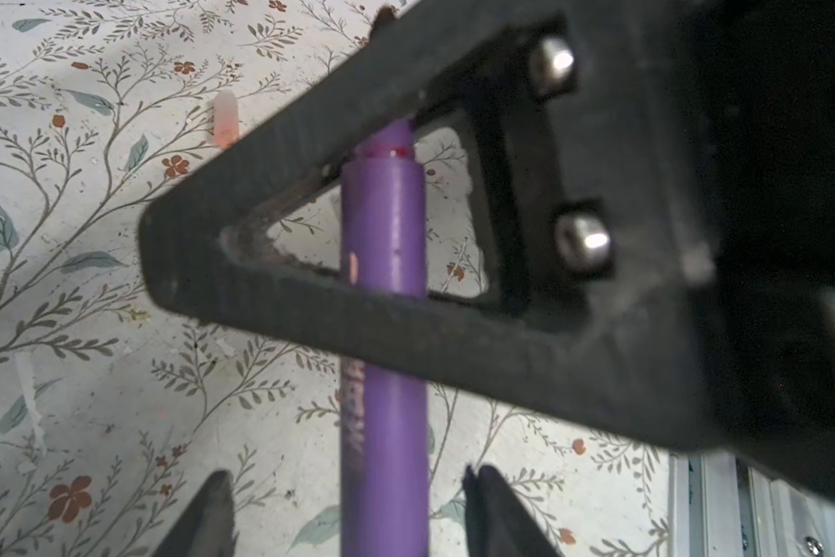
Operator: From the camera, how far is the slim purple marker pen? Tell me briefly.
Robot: The slim purple marker pen sits about 3.2 in away.
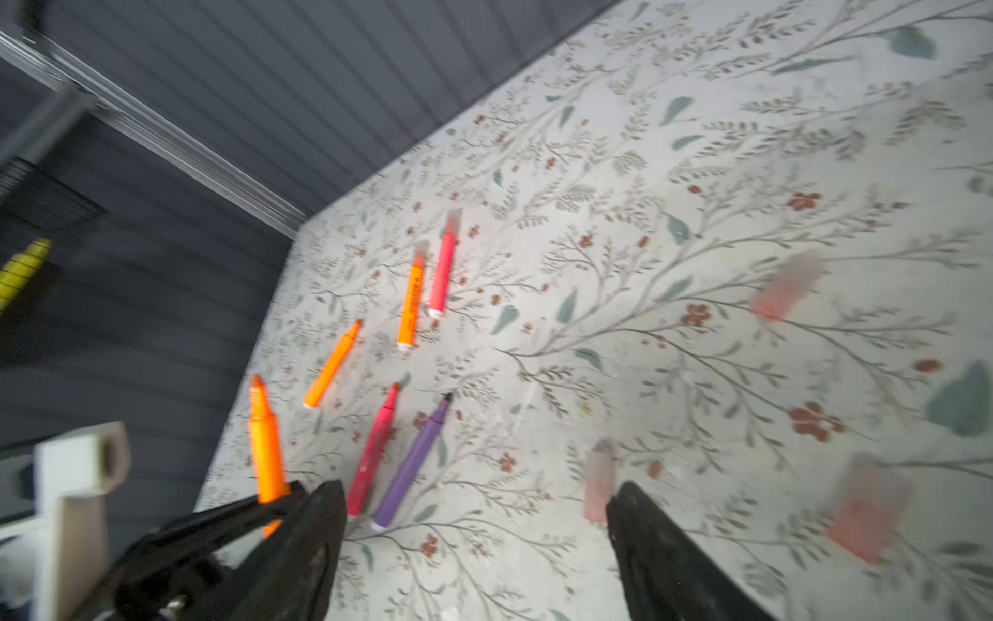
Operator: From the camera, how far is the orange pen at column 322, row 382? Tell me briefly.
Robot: The orange pen at column 322, row 382 sits about 17.4 in away.
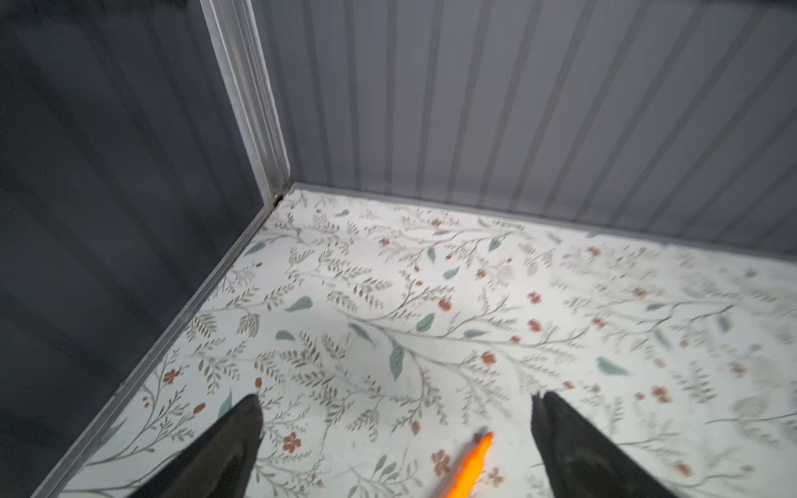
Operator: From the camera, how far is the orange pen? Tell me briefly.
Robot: The orange pen sits about 8.7 in away.
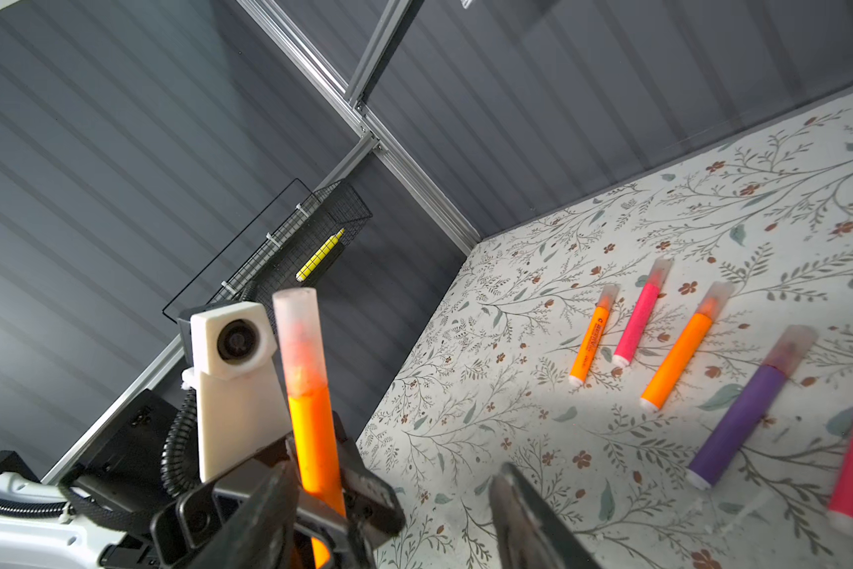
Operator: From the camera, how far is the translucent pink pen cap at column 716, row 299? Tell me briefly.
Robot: The translucent pink pen cap at column 716, row 299 sits about 12.2 in away.
